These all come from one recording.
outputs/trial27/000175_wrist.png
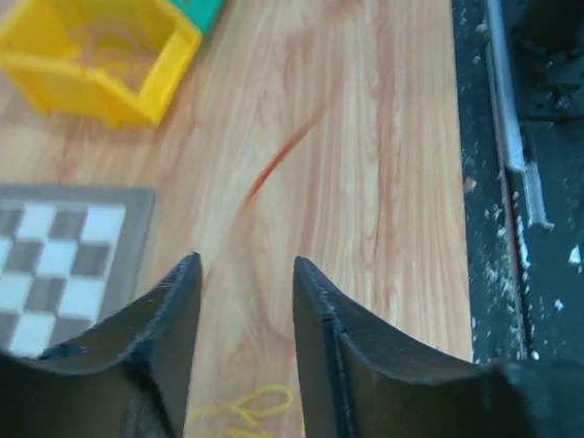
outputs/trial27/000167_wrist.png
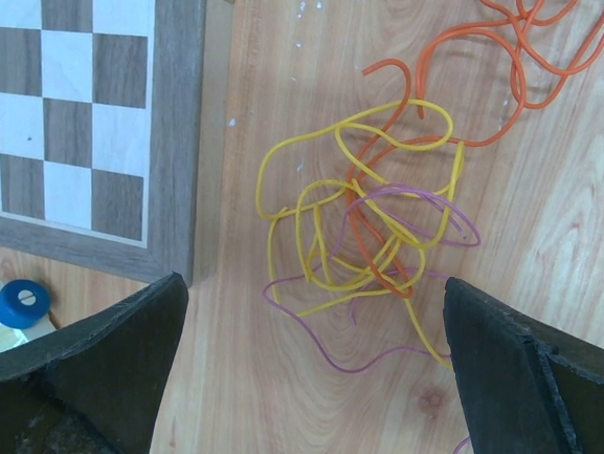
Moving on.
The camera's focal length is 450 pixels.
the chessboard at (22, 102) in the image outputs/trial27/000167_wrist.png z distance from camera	9.0 in
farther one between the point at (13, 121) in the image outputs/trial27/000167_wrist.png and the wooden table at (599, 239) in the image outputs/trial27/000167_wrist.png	the point at (13, 121) in the image outputs/trial27/000167_wrist.png
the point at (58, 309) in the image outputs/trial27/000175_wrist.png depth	12.7 in
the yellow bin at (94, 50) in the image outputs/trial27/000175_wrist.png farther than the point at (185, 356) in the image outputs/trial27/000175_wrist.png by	15.2 in
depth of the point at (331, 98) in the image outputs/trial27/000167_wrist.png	7.9 in
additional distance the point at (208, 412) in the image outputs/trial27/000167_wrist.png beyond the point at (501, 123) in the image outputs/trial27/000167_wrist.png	3.1 in
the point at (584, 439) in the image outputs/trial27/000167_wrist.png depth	2.8 in
